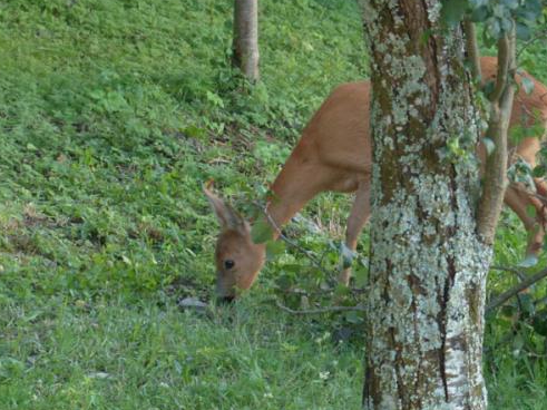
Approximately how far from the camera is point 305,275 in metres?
14.3

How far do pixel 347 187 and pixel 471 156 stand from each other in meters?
9.19

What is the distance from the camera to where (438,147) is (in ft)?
26.9

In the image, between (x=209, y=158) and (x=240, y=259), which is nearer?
(x=240, y=259)

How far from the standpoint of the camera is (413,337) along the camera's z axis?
8.32m

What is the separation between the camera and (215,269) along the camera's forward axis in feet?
53.0

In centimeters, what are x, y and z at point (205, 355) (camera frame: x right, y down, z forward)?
(-36, 80, 1232)

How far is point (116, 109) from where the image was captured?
65.7 ft

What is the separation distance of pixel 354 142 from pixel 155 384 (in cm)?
550

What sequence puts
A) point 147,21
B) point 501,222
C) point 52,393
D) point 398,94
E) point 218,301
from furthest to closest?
point 147,21 > point 501,222 > point 218,301 > point 52,393 > point 398,94

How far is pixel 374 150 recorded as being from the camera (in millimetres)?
8460

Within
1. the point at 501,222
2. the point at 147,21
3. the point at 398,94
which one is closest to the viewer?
the point at 398,94

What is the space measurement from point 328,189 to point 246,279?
61.0 inches

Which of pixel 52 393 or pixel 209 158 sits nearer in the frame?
pixel 52 393

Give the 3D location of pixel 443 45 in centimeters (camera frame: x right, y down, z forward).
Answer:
(60, -56, 811)

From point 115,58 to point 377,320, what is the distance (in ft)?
45.4

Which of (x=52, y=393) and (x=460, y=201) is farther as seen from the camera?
(x=52, y=393)

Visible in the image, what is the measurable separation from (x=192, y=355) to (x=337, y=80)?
1155 centimetres

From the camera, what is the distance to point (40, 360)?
39.5 feet

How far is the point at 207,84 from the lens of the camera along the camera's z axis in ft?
71.0

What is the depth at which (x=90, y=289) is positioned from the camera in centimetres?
1453

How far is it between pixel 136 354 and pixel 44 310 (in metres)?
1.22

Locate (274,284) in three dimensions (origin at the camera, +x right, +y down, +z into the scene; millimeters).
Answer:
(7, 529, 15380)
